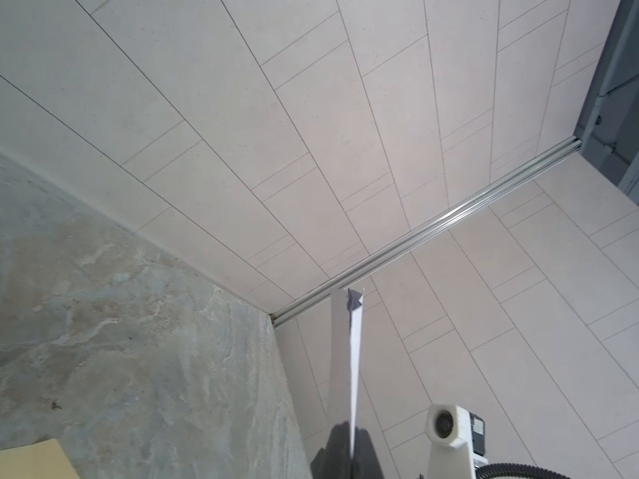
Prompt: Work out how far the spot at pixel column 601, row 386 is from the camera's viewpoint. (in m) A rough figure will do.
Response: 0.57 m

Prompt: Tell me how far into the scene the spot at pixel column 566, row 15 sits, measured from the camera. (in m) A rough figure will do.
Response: 0.55 m

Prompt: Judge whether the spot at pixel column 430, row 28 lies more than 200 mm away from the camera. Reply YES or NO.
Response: YES

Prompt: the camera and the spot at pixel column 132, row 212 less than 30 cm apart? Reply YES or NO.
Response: NO

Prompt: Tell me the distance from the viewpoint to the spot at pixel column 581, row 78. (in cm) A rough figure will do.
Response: 67 cm

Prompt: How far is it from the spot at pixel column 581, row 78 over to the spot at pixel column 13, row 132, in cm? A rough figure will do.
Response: 102 cm

